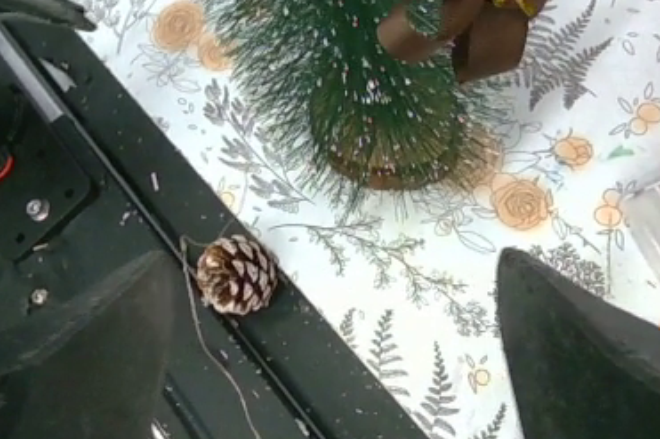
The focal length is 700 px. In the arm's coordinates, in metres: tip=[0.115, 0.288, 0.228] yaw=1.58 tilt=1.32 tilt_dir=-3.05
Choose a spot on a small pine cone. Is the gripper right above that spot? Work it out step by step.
Small pine cone: pixel (237, 276)
Where the gripper would land: (466, 403)
Offset right in the picture ≈ -0.109 m
Offset up in the picture ≈ 0.066 m
Picture right, in the arm's axes = (cos(yaw), sin(yaw)) = (cos(1.58), sin(1.58)) = (-0.009, 1.000)
Picture up, in the arm's axes = (-sin(yaw), cos(yaw)) = (-1.000, -0.009)
Move = offset right × picture right + offset up × picture up = -0.109 × (-0.009, 1.000) + 0.066 × (-1.000, -0.009) = (-0.065, -0.110) m
Target = tip + move = (0.115, 0.288) + (-0.065, -0.110) = (0.050, 0.178) m
Distance to move = √((-0.065)² + (-0.110)²) = 0.128 m
Lined up (within 0.02 m)? 0.128 ≥ 0.02, so no
